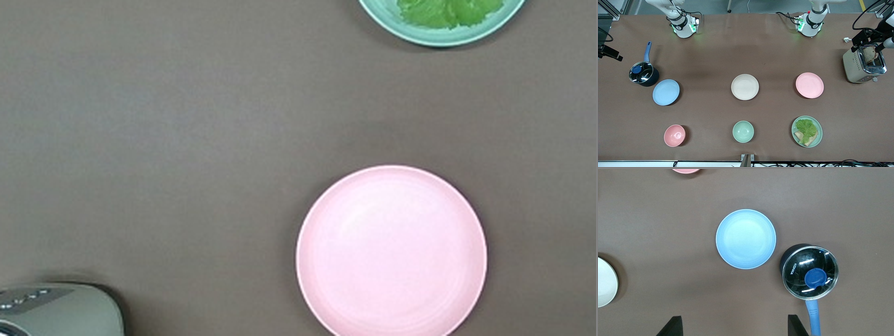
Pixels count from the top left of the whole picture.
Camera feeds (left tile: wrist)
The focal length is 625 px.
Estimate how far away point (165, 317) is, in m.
0.691
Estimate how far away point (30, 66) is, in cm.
66.1
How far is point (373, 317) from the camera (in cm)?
68.2
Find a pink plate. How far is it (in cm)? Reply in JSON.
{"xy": [389, 259], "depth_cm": 67.7}
